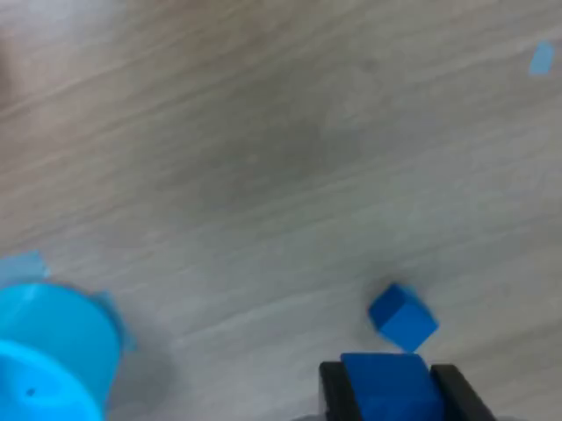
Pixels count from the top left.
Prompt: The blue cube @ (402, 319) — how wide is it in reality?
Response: A grasp on the blue cube @ (402, 319) requires a jaw opening of about 3.5 centimeters.

